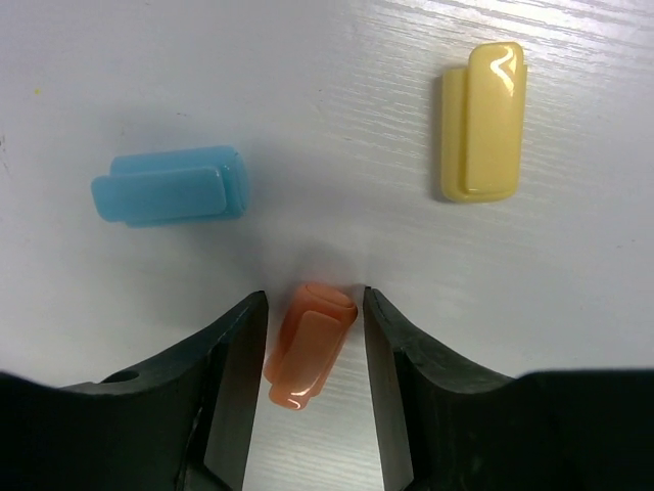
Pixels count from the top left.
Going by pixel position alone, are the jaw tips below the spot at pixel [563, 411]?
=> no
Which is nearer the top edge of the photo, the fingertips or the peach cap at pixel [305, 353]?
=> the fingertips
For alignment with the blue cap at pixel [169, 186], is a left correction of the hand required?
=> yes
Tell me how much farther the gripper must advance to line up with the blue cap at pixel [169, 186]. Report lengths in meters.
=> around 0.011 m
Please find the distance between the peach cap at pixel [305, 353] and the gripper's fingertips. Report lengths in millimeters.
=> around 19 mm
